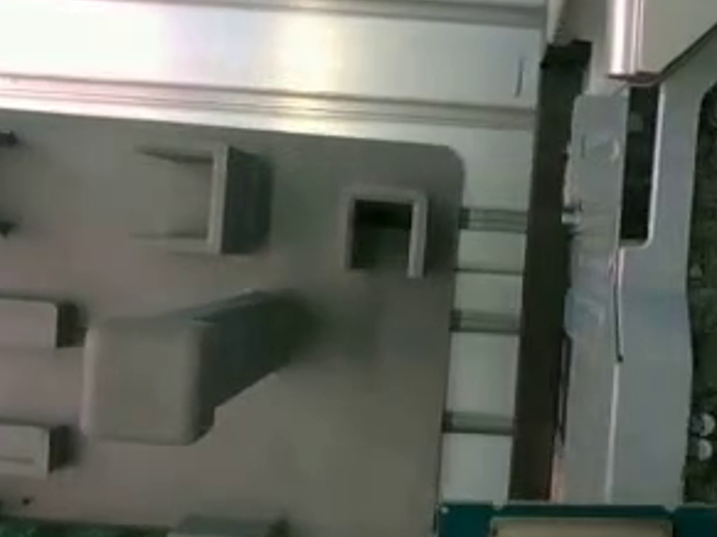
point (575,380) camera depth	30 centimeters.
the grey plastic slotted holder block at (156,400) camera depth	25 centimeters.
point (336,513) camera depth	38 centimeters.
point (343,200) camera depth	34 centimeters.
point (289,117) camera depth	39 centimeters.
